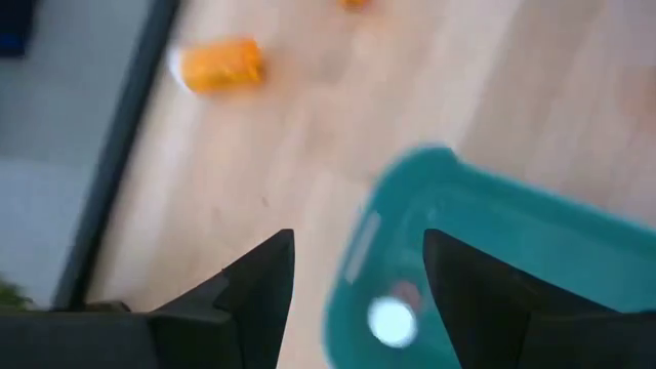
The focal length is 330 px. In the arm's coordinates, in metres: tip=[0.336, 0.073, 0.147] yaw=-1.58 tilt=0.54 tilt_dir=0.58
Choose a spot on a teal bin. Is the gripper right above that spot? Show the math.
Teal bin: at (572, 245)
Where the gripper would land: (406, 230)
Gap right in the picture ≈ 0.107 m
Gap up in the picture ≈ -0.010 m
Picture right, in the arm's axes = (cos(yaw), sin(yaw)) = (cos(-1.58), sin(-1.58)) = (-0.009, -1.000)
Picture up, in the arm's axes = (-sin(yaw), cos(yaw)) = (1.000, -0.009)
Move = gap right × picture right + gap up × picture up = 0.107 × (-0.009, -1.000) + (-0.010) × (1.000, -0.009) = (-0.011, -0.107) m
New position = tip + move = (0.336, 0.073) + (-0.011, -0.107) = (0.325, -0.034) m
Length of the move = √((-0.011)² + (-0.107)²) = 0.108 m
Lined up (within 0.02 m)? 0.108 ≥ 0.02, so no
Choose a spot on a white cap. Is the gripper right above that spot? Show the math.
White cap: at (393, 319)
Where the gripper would land: (406, 230)
Gap right in the picture ≈ -0.003 m
Gap up in the picture ≈ -0.050 m
Picture right, in the arm's axes = (cos(yaw), sin(yaw)) = (cos(-1.58), sin(-1.58)) = (-0.009, -1.000)
Picture up, in the arm's axes = (-sin(yaw), cos(yaw)) = (1.000, -0.009)
Move = gap right × picture right + gap up × picture up = -0.003 × (-0.009, -1.000) + (-0.050) × (1.000, -0.009) = (-0.050, 0.003) m
New position = tip + move = (0.336, 0.073) + (-0.050, 0.003) = (0.286, 0.076) m
Length of the move = √((-0.050)² + 0.003²) = 0.050 m
Lined up (within 0.02 m)? 0.050 ≥ 0.02, so no
